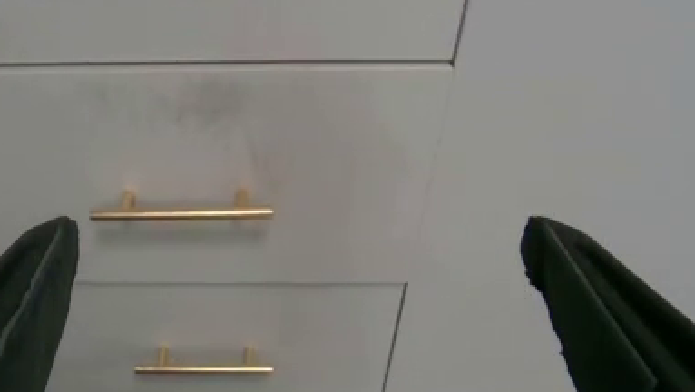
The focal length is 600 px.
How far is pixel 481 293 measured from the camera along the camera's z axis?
633 mm

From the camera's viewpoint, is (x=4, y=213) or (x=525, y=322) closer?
(x=4, y=213)

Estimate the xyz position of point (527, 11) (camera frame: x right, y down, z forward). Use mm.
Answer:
(119, -123, 434)

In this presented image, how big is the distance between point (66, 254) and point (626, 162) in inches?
20.04

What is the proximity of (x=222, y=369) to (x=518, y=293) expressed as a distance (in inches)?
13.04

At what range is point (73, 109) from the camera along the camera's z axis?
437 mm

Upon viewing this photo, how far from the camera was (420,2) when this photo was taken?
0.420m

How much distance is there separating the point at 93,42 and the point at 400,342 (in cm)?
45.2

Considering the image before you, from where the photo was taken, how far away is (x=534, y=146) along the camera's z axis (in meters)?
0.513

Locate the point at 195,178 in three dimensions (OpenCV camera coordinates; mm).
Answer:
(-129, -15, 494)

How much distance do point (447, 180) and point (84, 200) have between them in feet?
1.032

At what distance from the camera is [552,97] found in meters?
0.482

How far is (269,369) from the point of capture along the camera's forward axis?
2.195 ft

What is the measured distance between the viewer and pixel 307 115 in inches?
18.37

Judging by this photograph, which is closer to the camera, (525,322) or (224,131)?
(224,131)

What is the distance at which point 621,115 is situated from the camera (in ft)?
1.644

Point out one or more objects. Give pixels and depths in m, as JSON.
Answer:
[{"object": "drawers", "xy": [182, 209], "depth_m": 0.501}]
